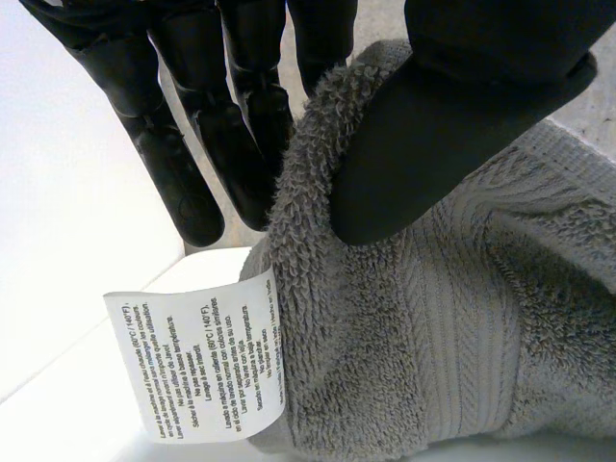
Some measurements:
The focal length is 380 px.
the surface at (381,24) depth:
57cm
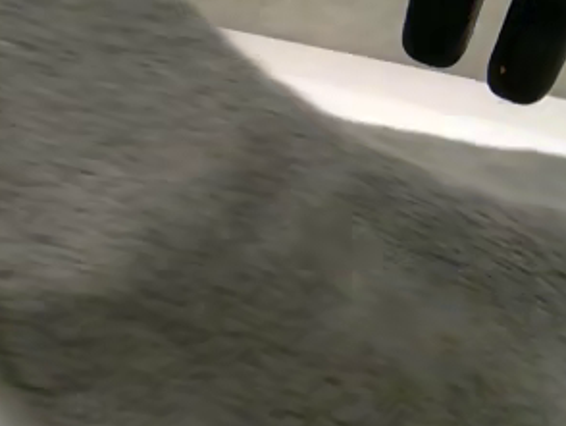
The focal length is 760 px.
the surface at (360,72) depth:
66cm
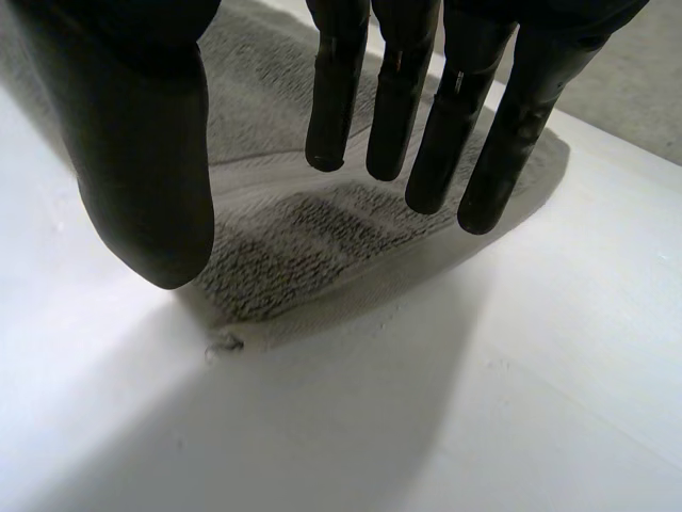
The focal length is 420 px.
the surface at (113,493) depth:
10cm
